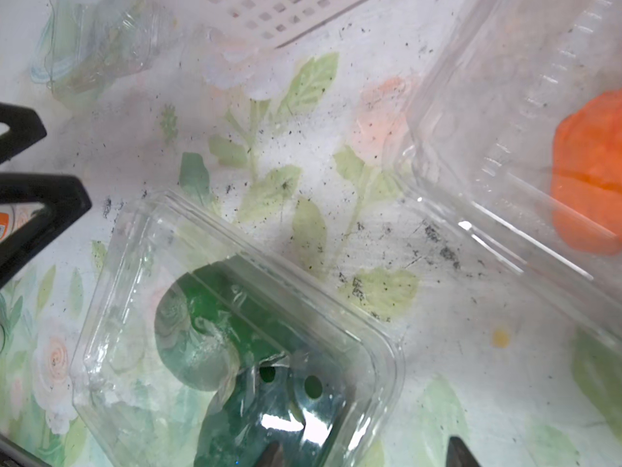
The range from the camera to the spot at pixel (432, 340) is 15.8 cm.
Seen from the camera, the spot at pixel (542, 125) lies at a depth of 14.1 cm.
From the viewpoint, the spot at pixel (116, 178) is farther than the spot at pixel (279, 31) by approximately 11.8 cm.
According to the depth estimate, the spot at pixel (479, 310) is 14.6 cm from the camera.
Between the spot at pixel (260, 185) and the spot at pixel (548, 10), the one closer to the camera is the spot at pixel (548, 10).
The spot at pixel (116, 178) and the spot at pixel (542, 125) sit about 34.7 cm from each other.
